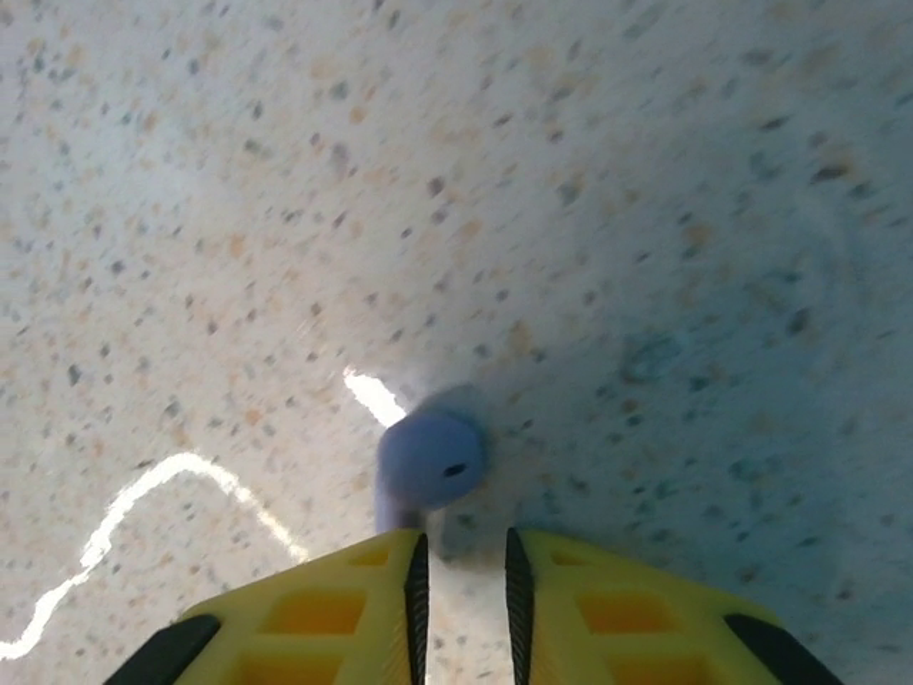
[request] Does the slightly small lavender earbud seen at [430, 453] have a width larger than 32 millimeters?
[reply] No.
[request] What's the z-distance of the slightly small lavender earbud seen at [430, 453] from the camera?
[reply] It's about 86 millimeters away.
